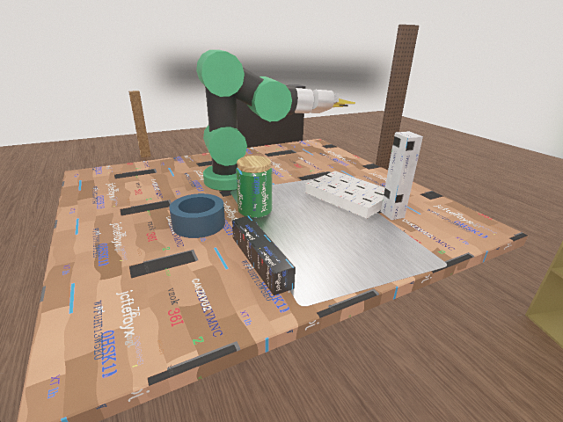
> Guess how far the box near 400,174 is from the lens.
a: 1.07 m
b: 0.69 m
b: 0.69 m
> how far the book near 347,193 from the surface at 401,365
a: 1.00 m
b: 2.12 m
a: 1.00 m
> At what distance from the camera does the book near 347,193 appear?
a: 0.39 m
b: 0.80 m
b: 0.80 m
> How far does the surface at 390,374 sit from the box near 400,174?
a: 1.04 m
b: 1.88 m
a: 1.04 m
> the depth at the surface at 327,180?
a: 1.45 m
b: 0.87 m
b: 0.87 m
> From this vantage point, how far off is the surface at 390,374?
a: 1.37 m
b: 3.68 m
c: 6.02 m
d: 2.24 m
a: 1.37 m
